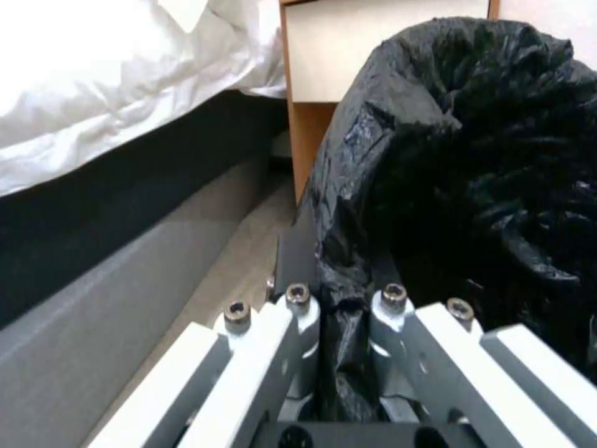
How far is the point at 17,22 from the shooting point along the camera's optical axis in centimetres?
30.9

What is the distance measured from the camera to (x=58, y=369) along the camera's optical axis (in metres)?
0.411

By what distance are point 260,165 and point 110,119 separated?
0.648m

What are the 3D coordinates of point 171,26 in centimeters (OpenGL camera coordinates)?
(-18.5, 21.8, -44.4)

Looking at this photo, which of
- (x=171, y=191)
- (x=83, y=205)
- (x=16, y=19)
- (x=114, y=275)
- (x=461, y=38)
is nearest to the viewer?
(x=461, y=38)

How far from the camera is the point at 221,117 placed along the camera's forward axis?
639 millimetres

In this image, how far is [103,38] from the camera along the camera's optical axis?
0.378m

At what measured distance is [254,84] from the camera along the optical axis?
65.6 centimetres

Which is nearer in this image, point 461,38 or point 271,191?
point 461,38

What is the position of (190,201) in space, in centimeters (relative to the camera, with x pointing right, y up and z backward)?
(-22.9, 3.5, -65.4)

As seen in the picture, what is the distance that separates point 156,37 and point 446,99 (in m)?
0.430

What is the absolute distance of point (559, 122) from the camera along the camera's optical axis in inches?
5.70

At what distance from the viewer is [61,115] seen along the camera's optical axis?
352mm

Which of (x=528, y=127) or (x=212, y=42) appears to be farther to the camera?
(x=212, y=42)

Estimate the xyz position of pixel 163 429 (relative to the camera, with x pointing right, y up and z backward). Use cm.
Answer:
(-2.8, -3.2, -6.3)

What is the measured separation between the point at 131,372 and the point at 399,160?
22.47 inches

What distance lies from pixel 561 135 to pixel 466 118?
4.9 centimetres

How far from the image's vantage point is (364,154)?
106mm

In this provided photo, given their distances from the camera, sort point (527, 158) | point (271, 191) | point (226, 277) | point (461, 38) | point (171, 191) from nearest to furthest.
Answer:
point (461, 38), point (527, 158), point (171, 191), point (226, 277), point (271, 191)

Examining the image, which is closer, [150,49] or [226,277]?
[150,49]

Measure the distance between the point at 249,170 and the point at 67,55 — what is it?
0.615 m

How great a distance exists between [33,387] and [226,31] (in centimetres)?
47.2

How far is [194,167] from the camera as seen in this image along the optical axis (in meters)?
0.601
